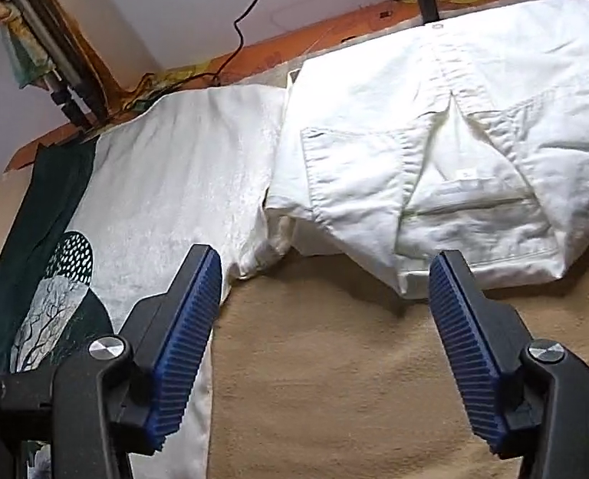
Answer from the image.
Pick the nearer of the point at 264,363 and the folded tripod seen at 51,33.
the point at 264,363
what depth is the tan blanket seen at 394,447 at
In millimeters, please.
233 millimeters
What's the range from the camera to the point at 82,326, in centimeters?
39 centimeters
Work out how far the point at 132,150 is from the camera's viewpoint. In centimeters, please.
53 centimeters
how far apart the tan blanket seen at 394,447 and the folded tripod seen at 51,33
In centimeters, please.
61 centimeters
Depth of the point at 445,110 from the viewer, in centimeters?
29 centimeters
